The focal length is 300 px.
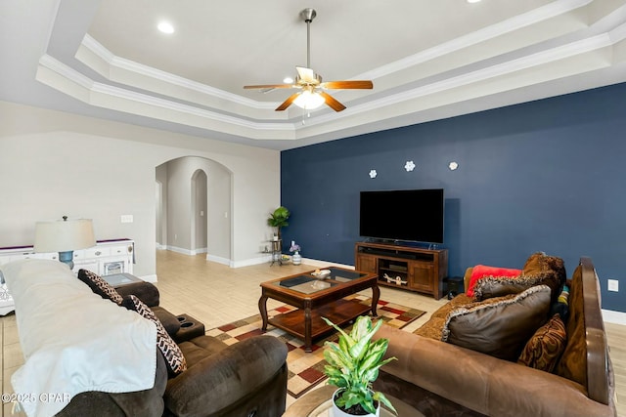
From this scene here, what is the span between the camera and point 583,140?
358cm

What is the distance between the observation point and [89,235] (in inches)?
106

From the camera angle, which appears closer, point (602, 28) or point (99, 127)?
point (602, 28)

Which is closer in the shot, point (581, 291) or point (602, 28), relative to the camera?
point (581, 291)

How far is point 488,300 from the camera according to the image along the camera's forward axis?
5.27 ft

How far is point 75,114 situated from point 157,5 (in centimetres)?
268

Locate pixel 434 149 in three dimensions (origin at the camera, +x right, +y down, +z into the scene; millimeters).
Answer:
(1944, -937, 4781)

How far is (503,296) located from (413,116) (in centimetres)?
338

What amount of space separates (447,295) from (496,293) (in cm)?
285

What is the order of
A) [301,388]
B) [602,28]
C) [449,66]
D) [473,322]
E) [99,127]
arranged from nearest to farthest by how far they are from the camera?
[473,322] < [301,388] < [602,28] < [449,66] < [99,127]

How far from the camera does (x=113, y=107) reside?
13.8 ft

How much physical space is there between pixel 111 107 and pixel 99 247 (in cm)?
197

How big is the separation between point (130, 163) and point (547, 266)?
5.63m

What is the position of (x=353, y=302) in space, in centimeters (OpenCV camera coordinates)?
(52, 120, 384)

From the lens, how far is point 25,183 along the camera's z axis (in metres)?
4.04

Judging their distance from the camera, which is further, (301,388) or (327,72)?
(327,72)

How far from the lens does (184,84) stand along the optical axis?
14.8 ft

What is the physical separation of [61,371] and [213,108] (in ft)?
15.6

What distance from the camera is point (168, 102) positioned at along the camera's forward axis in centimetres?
466

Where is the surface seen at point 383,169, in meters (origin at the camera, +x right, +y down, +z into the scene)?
(1.28, -0.70, 5.39)

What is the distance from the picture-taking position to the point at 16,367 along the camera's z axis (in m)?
2.48

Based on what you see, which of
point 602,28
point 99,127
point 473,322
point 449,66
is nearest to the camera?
point 473,322

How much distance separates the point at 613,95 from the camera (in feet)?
11.2
